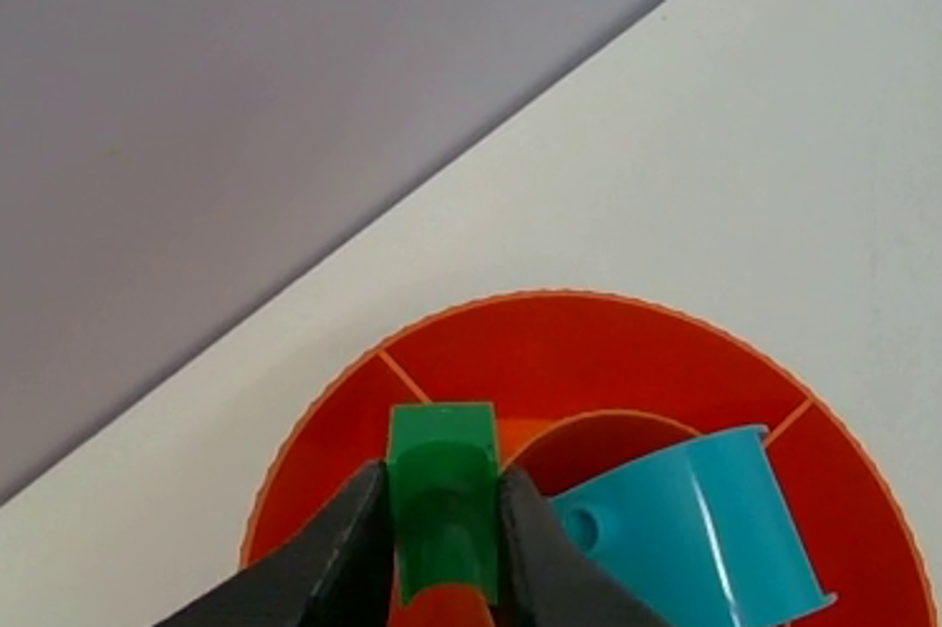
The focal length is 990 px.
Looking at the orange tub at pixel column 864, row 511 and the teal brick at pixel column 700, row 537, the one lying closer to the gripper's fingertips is the teal brick.
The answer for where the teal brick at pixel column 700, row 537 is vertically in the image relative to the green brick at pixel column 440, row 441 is down.
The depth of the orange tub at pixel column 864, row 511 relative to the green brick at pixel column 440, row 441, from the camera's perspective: farther.
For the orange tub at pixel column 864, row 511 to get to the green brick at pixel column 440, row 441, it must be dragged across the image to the left.
